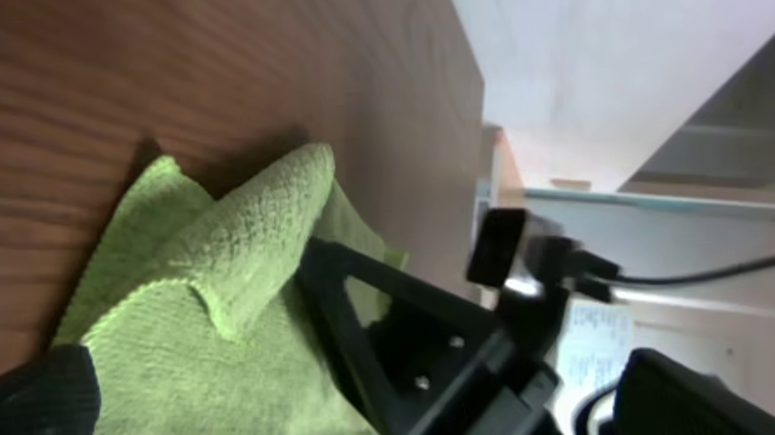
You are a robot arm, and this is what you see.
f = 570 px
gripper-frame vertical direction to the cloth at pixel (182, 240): down
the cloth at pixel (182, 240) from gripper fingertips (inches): 3.8
